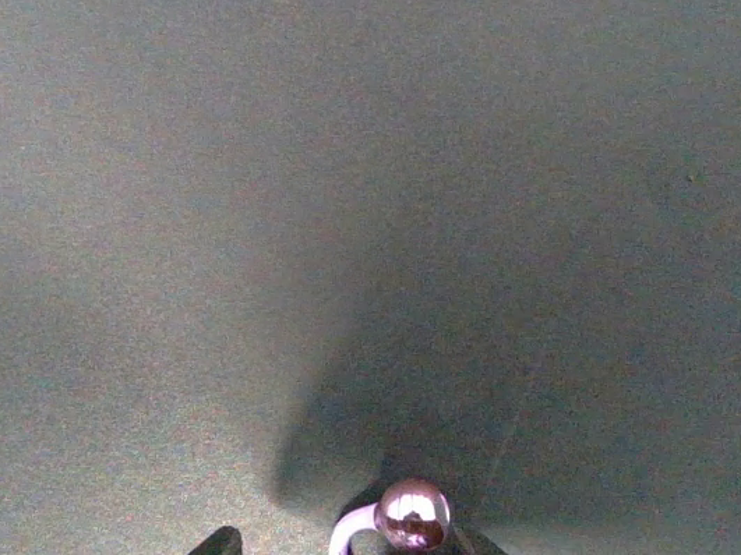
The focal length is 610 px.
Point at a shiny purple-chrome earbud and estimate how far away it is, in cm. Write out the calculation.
Position in the image: (406, 516)
Endpoints: (344, 517), (450, 514)
Apparent size = sqrt((450 - 344)^2 + (517 - 514)^2) = 106 px
Real size ≈ 2.1 cm
Depth = focal length * real size / apparent size = 610 * 2.1 / 106 = 12.1 cm
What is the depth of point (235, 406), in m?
0.127
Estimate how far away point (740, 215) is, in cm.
10.8
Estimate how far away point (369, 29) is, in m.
0.125
